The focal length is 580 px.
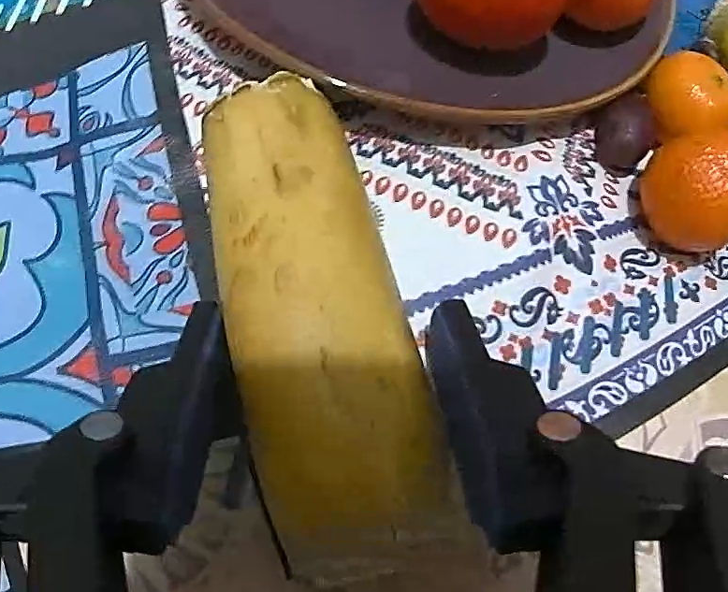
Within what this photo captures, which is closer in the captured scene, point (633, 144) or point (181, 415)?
point (181, 415)

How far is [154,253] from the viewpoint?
0.458 feet

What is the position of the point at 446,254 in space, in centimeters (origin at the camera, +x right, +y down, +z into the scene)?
(2.1, -1.0, 14.2)

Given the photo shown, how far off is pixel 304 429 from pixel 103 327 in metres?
0.068

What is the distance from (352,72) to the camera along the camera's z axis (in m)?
0.143

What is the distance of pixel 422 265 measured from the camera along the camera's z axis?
0.141 metres

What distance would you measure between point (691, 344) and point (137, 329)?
0.144m

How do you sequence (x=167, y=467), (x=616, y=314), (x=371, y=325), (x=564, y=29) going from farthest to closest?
(x=564, y=29)
(x=616, y=314)
(x=371, y=325)
(x=167, y=467)

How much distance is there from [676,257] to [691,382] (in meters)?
0.038

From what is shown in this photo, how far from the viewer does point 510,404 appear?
89 mm

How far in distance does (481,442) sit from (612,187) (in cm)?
10.6

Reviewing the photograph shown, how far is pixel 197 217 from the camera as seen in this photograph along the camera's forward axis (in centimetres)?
14.4

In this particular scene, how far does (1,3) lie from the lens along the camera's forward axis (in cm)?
15.8

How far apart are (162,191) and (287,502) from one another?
9.2 centimetres

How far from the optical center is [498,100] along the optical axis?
0.494ft

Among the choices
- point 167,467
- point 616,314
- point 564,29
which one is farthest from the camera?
point 564,29

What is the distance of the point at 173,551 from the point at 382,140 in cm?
11.7

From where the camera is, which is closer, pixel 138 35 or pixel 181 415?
pixel 181 415

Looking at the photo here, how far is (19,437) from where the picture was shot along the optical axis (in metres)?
0.116

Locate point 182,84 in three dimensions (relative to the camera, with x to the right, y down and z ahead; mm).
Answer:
(-54, -61, 156)

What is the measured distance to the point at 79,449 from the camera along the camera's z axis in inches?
2.87

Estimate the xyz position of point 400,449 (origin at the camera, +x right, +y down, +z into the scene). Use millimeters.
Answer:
(6, 25, 92)

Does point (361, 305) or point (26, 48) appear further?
point (26, 48)
